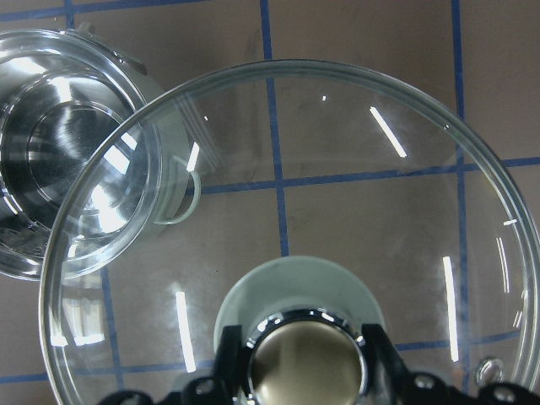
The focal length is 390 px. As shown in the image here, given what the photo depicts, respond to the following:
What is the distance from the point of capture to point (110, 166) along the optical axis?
0.209 meters

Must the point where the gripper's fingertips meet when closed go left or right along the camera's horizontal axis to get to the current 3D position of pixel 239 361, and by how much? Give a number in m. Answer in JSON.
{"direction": "left", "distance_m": 0.024}

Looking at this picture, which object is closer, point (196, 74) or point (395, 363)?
point (395, 363)

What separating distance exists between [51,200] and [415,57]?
478 millimetres

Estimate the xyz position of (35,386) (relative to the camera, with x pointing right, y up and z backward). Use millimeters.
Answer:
(-334, -260, -538)

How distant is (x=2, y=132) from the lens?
0.444 meters

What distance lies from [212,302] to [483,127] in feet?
1.327

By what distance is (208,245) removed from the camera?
19.11 inches

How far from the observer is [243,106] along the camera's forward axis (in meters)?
0.470

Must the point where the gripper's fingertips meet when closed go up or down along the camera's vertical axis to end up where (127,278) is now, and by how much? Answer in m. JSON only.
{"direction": "down", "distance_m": 0.032}

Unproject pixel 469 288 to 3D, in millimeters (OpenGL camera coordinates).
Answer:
(248, -114, -497)

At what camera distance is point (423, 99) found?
0.194 meters

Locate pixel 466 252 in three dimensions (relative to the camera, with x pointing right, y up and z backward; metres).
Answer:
(0.243, -0.067, -0.495)

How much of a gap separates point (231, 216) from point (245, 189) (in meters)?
0.038

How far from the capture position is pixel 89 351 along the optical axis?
212mm

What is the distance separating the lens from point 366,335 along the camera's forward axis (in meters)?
0.145

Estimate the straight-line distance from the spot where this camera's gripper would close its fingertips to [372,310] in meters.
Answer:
0.033

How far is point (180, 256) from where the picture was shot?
46.9 cm

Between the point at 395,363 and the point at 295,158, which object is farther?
the point at 295,158

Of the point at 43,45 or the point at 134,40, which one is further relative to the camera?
the point at 134,40

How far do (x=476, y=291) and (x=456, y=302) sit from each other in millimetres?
29

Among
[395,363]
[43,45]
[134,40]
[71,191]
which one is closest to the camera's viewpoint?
[395,363]

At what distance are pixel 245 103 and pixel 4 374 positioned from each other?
1.632 ft

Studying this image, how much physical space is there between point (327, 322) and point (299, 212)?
14.24 inches

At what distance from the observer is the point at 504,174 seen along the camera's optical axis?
18.8 cm

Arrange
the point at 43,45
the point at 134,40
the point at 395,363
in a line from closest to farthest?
1. the point at 395,363
2. the point at 43,45
3. the point at 134,40

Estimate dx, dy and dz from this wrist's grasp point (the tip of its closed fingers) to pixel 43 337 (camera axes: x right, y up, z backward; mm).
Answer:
(-125, -8, -31)
